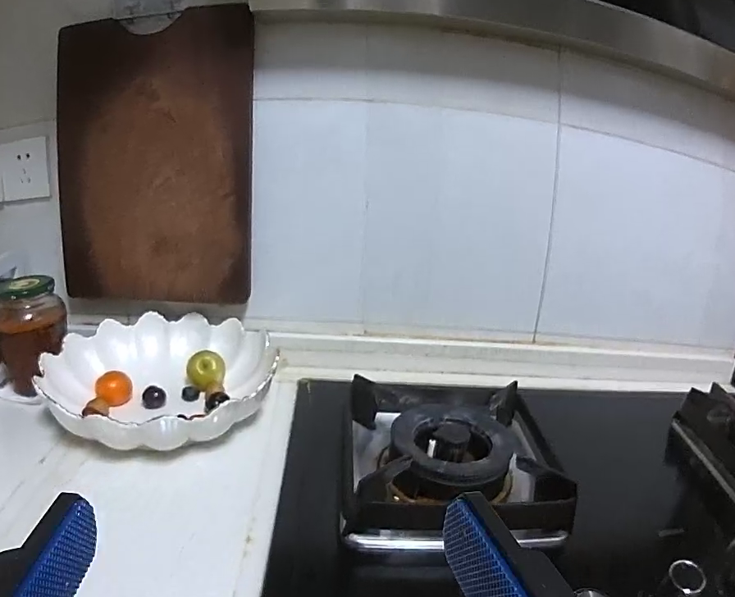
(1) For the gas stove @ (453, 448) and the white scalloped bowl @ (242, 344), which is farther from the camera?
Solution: the white scalloped bowl
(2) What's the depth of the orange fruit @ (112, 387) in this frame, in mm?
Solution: 519mm
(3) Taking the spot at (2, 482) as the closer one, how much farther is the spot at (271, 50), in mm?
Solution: 197mm
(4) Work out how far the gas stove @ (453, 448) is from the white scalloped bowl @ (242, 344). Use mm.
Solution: 313mm
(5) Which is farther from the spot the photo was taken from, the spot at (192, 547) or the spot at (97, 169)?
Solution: the spot at (97, 169)
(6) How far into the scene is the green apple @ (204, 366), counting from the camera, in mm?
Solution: 569mm
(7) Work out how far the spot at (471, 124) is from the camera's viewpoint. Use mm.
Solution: 618mm
